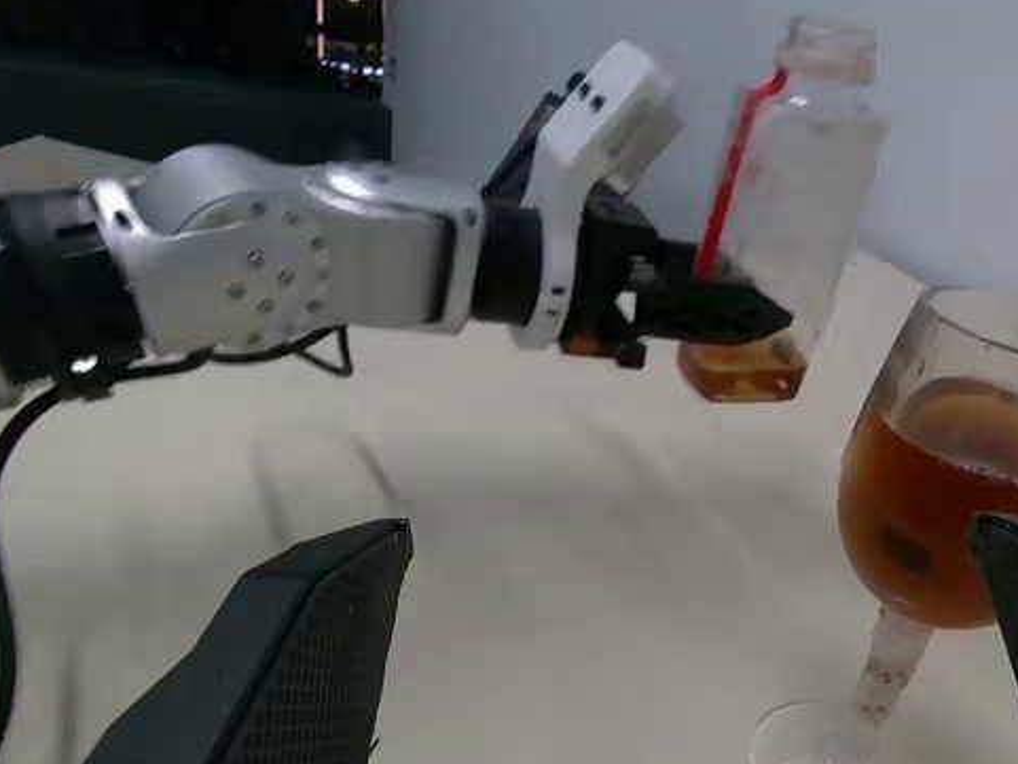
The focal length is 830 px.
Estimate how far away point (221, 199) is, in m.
0.252
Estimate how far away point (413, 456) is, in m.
0.408
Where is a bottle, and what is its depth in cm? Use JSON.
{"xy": [805, 138], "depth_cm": 31.0}
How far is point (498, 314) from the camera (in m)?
0.318
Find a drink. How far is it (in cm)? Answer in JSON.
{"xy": [932, 481], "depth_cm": 20.0}
